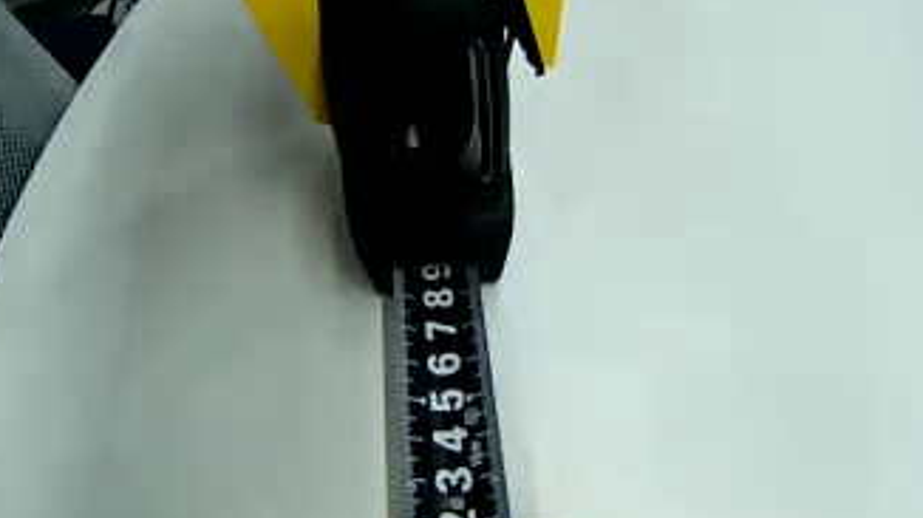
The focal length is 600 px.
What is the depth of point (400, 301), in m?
0.16
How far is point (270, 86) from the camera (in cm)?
24.8
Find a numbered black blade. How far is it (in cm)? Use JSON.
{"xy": [448, 493], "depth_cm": 11.9}
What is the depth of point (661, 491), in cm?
13.2
